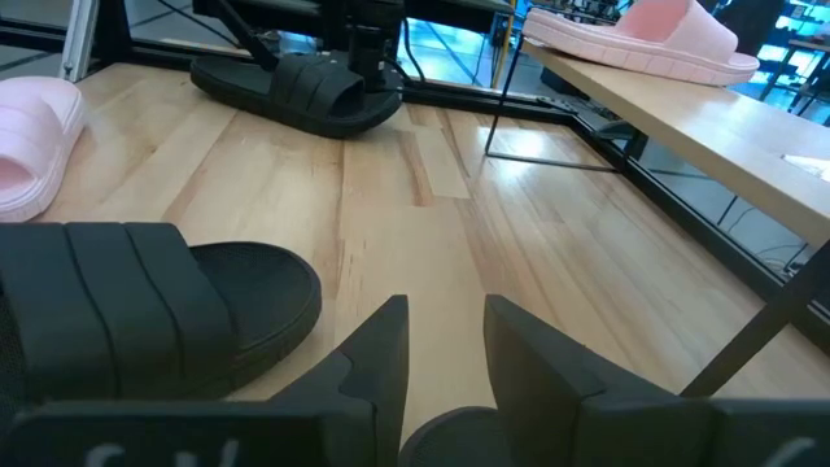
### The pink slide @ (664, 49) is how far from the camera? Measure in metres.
approximately 0.378 metres

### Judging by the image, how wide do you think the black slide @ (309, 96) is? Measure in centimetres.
approximately 8.7 centimetres

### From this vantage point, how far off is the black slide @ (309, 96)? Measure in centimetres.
approximately 49.1 centimetres

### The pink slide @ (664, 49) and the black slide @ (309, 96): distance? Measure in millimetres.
approximately 369 millimetres

